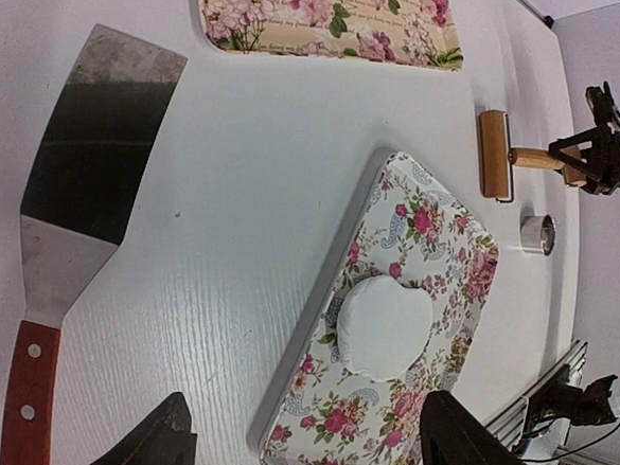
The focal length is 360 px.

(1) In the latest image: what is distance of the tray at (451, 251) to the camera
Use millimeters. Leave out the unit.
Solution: 362
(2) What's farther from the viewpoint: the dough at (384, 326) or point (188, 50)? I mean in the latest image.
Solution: dough at (384, 326)
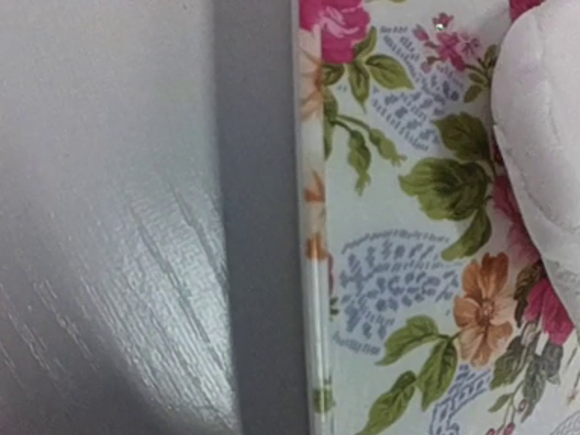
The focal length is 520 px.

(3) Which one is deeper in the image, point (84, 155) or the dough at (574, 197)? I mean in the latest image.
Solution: dough at (574, 197)
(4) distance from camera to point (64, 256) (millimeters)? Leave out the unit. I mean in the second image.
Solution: 68
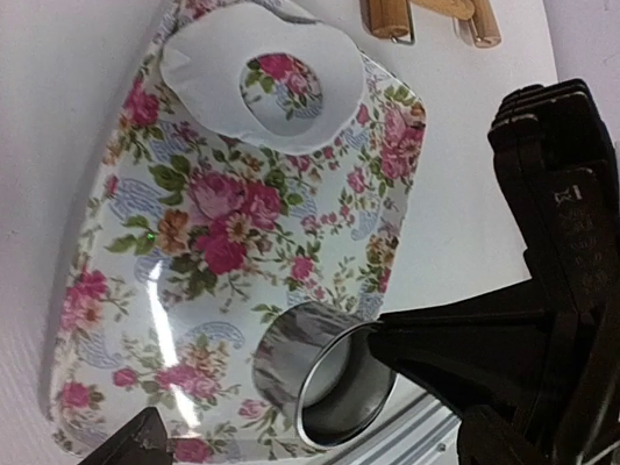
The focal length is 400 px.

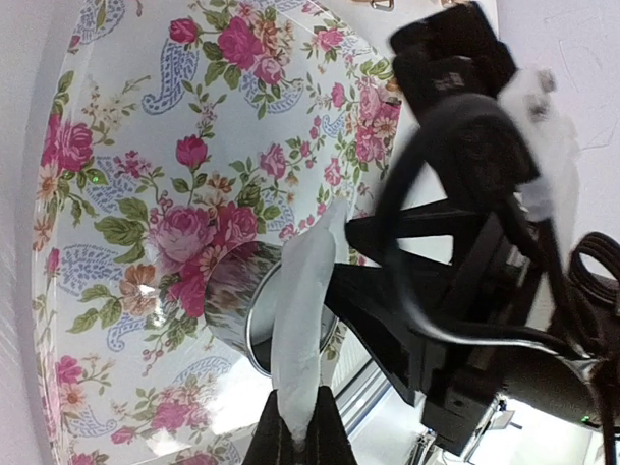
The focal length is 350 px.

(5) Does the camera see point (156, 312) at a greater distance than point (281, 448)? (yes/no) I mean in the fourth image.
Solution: Yes
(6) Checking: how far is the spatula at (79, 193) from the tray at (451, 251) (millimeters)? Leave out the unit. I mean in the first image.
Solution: 341
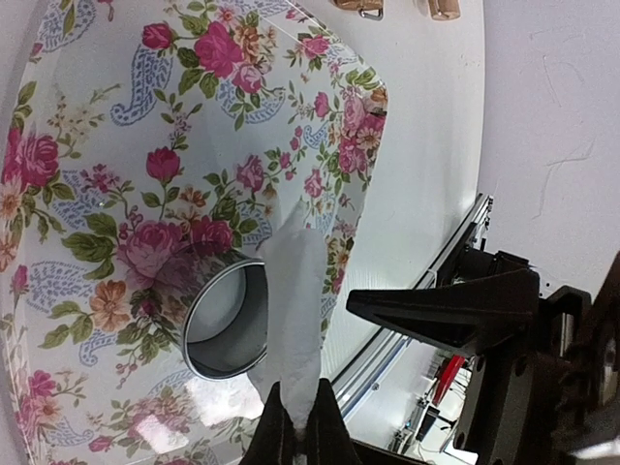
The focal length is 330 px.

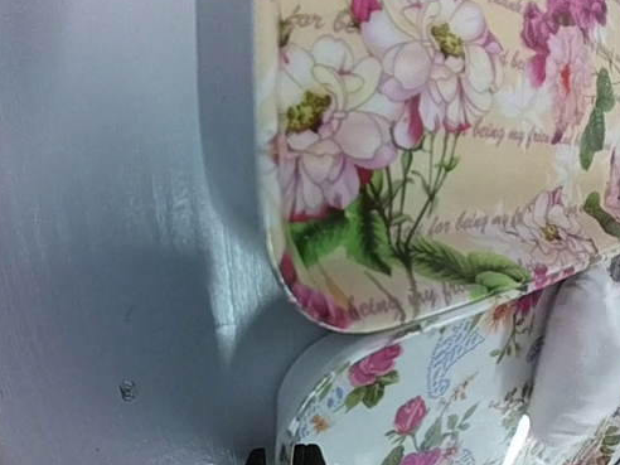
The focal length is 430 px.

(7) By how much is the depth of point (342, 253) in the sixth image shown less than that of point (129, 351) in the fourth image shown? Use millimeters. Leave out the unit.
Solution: 57
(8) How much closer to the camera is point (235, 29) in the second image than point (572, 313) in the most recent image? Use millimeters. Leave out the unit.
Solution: 50
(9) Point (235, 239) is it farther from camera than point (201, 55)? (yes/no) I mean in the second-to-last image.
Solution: Yes
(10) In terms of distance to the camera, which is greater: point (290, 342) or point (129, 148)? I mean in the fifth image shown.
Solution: point (129, 148)
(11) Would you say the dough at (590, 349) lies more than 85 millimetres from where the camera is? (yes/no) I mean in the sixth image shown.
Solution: Yes
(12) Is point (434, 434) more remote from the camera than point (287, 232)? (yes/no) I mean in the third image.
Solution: Yes
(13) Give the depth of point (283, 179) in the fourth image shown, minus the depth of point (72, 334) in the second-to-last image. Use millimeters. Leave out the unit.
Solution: 77
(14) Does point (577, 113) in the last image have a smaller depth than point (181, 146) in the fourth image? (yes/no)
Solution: Yes
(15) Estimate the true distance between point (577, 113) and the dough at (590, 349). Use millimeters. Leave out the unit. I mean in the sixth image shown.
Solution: 77
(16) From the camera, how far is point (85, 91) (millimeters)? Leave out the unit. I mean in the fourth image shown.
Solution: 103
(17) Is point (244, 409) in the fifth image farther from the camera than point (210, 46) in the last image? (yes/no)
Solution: Yes
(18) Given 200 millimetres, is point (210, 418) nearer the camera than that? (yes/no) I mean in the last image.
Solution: Yes
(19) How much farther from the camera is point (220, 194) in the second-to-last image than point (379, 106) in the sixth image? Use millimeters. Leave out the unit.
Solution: 73
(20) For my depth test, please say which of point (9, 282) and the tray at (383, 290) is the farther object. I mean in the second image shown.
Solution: tray at (383, 290)
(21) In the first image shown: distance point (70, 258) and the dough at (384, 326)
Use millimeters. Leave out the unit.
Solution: 247
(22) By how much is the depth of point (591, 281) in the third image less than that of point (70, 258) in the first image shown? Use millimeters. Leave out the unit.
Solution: 103
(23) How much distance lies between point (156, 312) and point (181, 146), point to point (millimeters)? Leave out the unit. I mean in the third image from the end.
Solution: 78
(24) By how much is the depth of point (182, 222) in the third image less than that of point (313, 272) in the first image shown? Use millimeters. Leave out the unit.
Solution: 65
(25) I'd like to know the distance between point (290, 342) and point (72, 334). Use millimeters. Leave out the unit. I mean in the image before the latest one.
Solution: 102
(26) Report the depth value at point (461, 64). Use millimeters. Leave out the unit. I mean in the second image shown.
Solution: 95
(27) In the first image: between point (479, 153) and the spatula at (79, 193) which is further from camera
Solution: point (479, 153)
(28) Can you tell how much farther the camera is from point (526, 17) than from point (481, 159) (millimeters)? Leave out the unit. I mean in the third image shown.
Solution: 67
